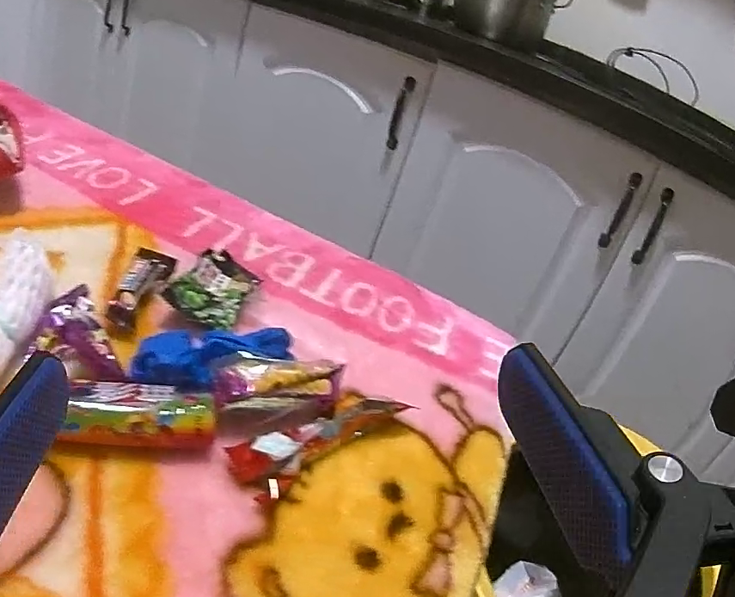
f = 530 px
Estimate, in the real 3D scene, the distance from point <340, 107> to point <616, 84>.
roughly 628 mm
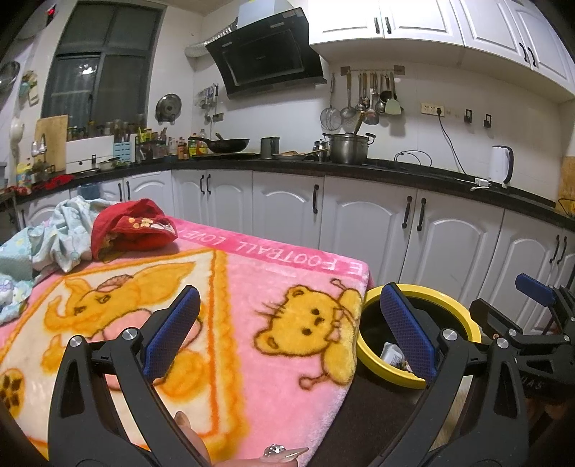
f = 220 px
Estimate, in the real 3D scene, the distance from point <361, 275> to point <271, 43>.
roughly 1568 mm
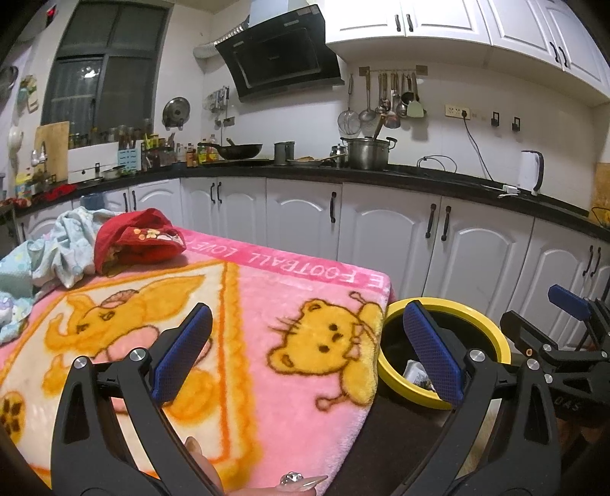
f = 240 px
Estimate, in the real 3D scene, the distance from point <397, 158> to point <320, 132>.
roughly 539 mm
